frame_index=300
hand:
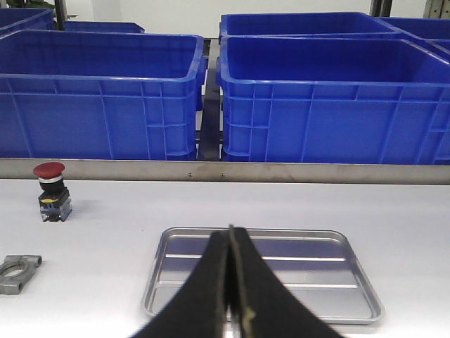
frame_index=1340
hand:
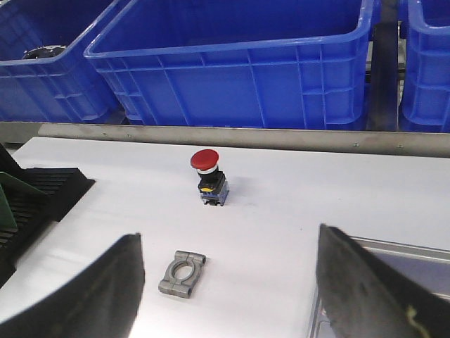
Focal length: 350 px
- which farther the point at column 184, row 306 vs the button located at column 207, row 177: button located at column 207, row 177
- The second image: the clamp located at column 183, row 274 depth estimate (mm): 406
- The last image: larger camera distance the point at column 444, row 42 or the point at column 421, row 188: point at column 421, row 188
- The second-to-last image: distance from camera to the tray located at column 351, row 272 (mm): 394
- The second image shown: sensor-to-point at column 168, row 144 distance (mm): 633
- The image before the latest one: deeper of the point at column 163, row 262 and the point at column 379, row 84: point at column 379, row 84
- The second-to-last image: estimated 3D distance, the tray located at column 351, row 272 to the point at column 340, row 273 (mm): 13
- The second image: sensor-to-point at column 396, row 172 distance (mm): 461
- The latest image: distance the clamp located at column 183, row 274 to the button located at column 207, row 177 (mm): 125
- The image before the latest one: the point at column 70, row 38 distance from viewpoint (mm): 793
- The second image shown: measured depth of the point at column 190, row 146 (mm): 613
